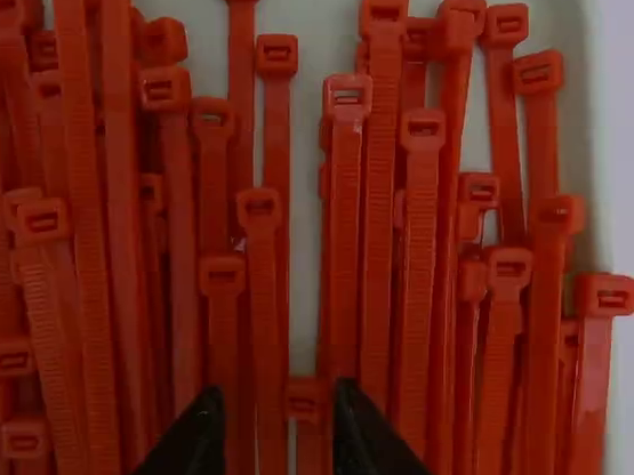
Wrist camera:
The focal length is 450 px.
Query: If the image centre were the origin and the x-axis pointed right, would the shallow white plastic dish located at <579, 1>'s x value be negative or positive?
Result: Positive.
Query: Would pulling the shallow white plastic dish located at <579, 1> to the left bring it closer to the centre of the photo?
Result: Yes.
